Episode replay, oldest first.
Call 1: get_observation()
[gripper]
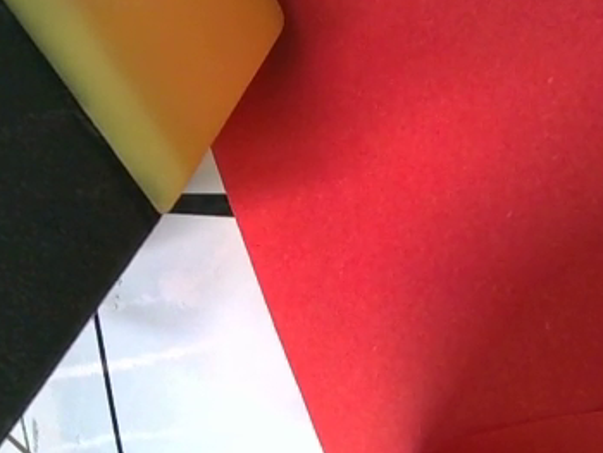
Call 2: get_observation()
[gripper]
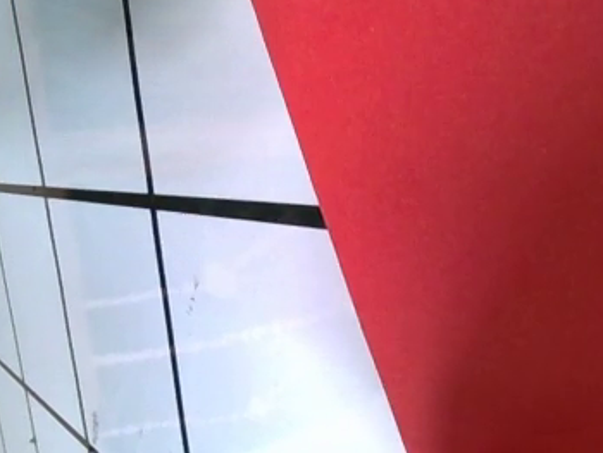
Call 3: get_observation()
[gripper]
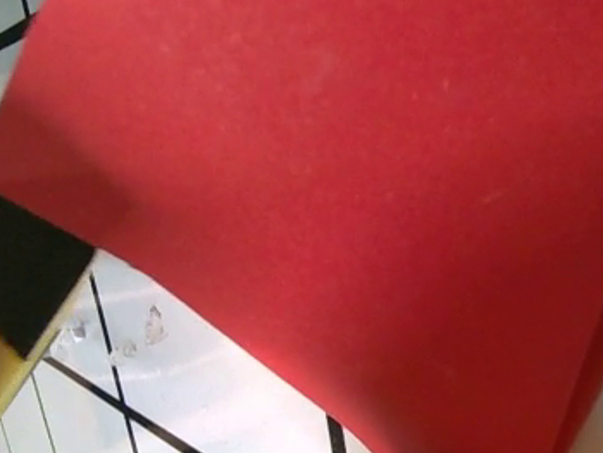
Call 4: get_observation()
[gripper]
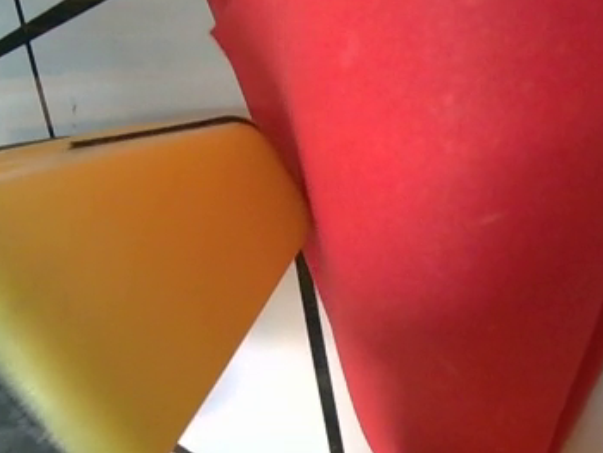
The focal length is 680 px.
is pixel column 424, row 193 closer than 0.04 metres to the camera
No.
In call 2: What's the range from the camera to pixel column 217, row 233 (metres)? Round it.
0.15 metres.
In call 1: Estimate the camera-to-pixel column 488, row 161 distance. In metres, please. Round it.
Somewhere near 0.07 metres.
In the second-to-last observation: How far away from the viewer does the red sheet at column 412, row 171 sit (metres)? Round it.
Close to 0.07 metres.
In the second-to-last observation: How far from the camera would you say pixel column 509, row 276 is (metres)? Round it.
0.07 metres from the camera.
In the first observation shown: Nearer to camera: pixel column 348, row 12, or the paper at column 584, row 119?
the paper at column 584, row 119
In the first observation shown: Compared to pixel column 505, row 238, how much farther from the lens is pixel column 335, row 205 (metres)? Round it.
Around 0.02 metres deeper.
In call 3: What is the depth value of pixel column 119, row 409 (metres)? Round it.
The depth is 0.19 metres.
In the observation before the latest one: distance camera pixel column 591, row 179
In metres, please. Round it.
The camera is 0.06 metres from pixel column 591, row 179.
